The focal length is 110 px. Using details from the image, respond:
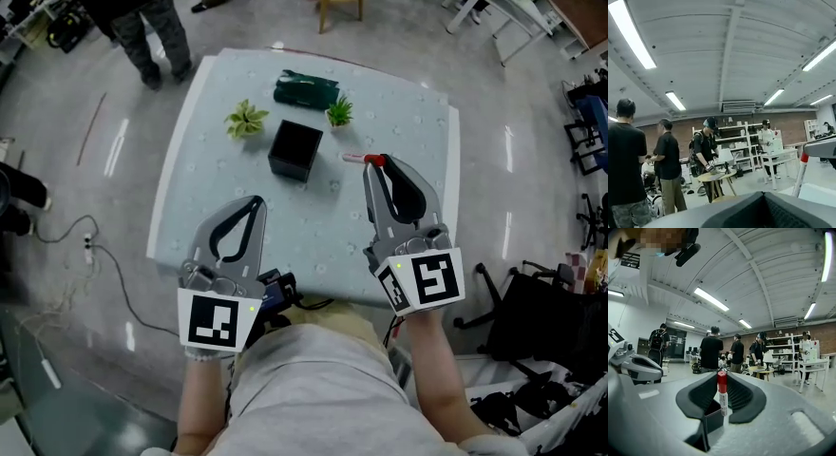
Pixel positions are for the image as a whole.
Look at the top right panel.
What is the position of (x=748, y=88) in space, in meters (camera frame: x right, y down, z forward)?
(0.792, -0.801, 3.517)

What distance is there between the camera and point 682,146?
14.160ft

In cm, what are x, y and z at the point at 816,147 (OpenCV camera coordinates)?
(15.3, 5.1, 13.7)

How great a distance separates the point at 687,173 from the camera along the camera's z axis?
3.62 metres

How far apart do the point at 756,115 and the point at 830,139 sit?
4.48m

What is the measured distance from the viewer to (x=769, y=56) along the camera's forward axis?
221.3 centimetres

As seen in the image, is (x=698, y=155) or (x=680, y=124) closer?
(x=698, y=155)

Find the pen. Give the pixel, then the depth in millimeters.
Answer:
(801, 173), 152 millimeters

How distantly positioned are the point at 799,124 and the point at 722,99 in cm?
342.5

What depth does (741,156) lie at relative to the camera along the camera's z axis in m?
3.75

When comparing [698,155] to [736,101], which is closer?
[698,155]

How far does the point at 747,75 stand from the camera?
113.74 inches

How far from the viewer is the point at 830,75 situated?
2473mm

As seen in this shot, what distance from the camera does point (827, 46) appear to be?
4.350 feet

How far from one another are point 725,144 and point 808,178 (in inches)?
111.75

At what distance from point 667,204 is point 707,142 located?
1182mm

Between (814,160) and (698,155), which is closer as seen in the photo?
(698,155)

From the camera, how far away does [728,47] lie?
6.190ft
